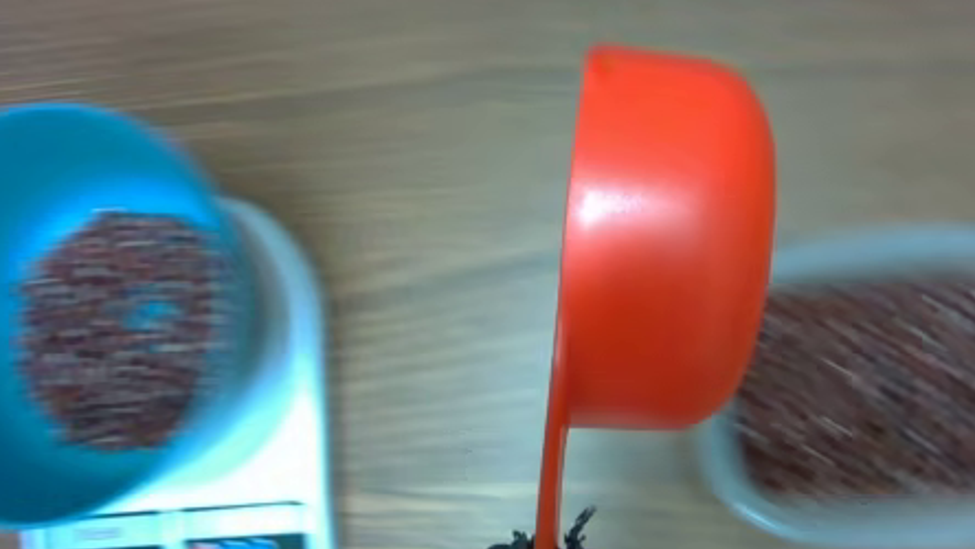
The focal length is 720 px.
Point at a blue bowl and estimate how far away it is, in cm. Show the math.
Position in the image: (3, 187)
Endpoints: (60, 106), (60, 519)
Span in the image = 519 - 106 = 413 px
Real span ~ 16.5 cm
Distance from the camera = focal length * real span / span in the image = 720 * 16.5 / 413 = 28.8 cm
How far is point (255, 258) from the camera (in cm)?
32.2
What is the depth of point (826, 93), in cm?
36.2
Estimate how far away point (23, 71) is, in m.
0.404
